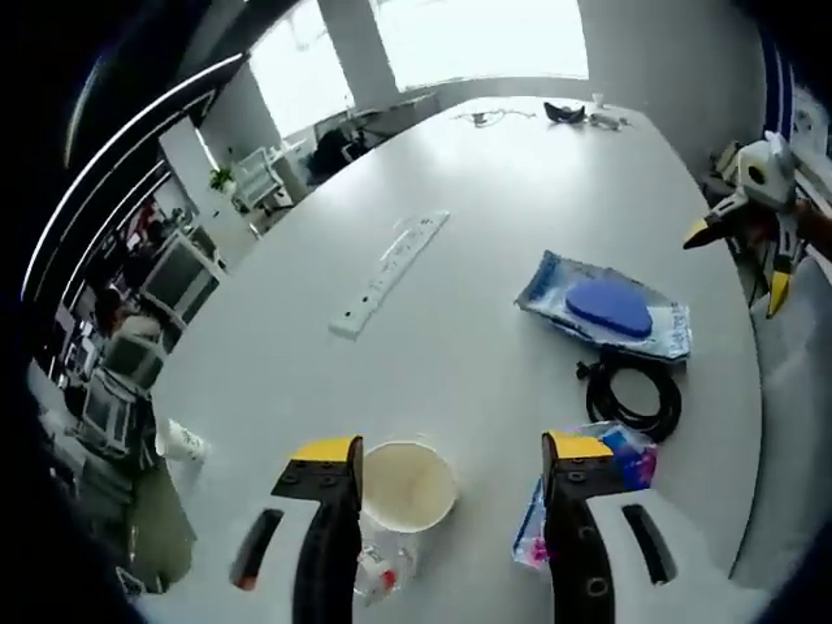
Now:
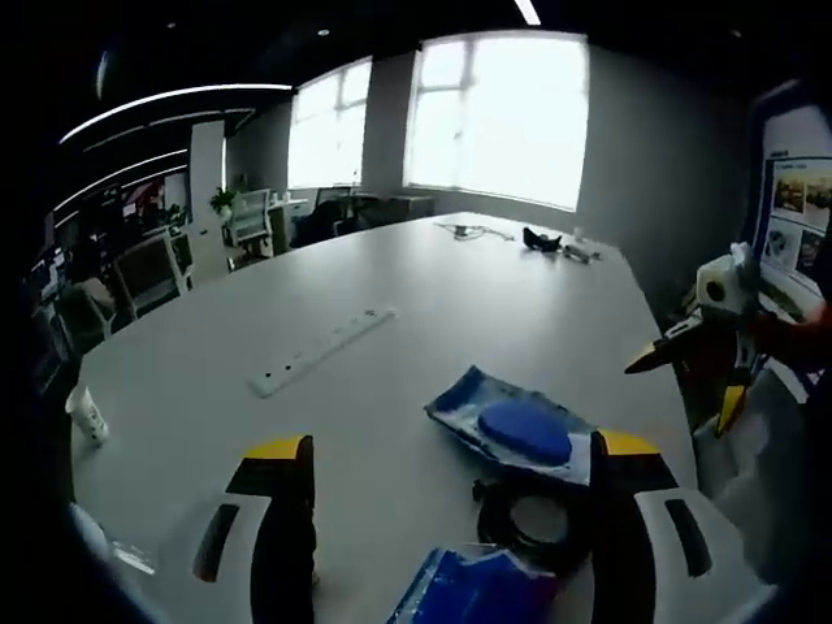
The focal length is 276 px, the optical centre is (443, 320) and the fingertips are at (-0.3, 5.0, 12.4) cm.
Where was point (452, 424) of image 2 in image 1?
[546, 312]
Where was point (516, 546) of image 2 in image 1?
[623, 421]
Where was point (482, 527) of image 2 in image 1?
[592, 406]
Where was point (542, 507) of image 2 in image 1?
[637, 381]
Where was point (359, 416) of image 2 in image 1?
[452, 324]
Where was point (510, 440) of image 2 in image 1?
[598, 319]
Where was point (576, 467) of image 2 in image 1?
[660, 340]
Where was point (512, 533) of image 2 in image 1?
[618, 410]
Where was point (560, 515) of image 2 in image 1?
[653, 388]
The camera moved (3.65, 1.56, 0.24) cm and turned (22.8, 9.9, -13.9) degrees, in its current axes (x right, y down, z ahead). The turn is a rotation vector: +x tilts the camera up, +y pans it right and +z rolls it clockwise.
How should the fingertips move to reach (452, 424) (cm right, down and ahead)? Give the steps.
Same point in image 1: (546, 312)
Lens distortion: too large to triangulate
Estimated depth ≈ 27.3 cm
Right of the camera ≈ 1.0 cm
Down from the camera ≈ 10.9 cm
From the fingertips = (right, down, depth) − fingertips = (1.0, 10.9, 27.3) − (-0.3, 5.0, 12.4) = (1.3, 5.9, 14.9) cm
Between the fingers? no
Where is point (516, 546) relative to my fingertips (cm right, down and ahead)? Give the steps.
Same point in image 1: (623, 421)
Lens distortion: too large to triangulate
Estimated depth ≈ 16.2 cm
Right of the camera ≈ 6.0 cm
Down from the camera ≈ 18.5 cm
From the fingertips = (right, down, depth) − fingertips = (6.0, 18.5, 16.2) − (-0.3, 5.0, 12.4) = (6.3, 13.5, 3.8) cm
Between the fingers? no
